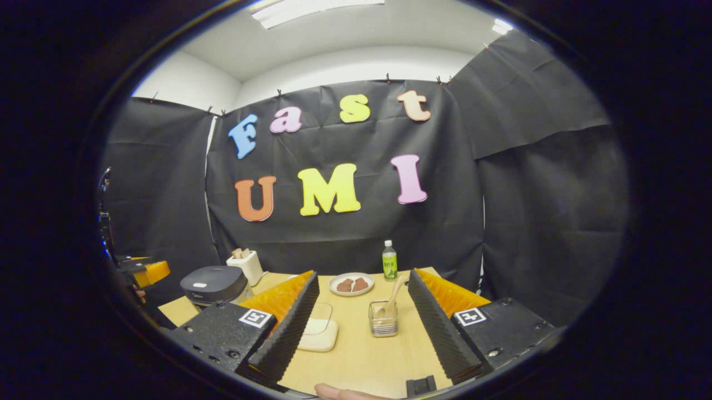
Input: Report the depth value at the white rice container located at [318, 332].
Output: approx. 36.7 cm
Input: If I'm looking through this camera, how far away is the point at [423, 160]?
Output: approx. 97.5 cm
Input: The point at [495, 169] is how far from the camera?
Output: approx. 75.1 cm
